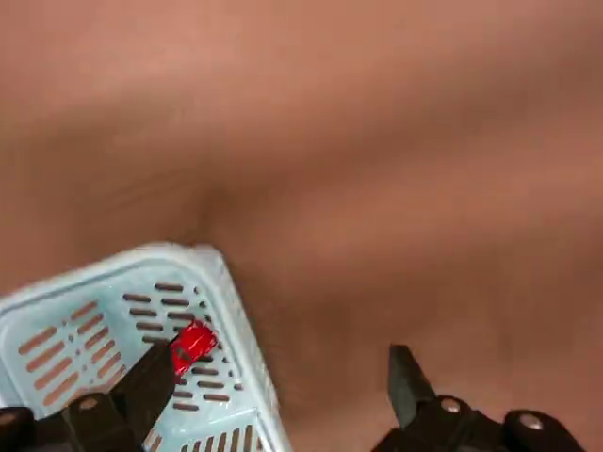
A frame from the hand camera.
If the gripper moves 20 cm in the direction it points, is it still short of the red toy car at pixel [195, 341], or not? yes
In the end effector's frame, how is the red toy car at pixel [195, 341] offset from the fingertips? left by 13.7 cm / down by 13.2 cm / forward by 30.2 cm
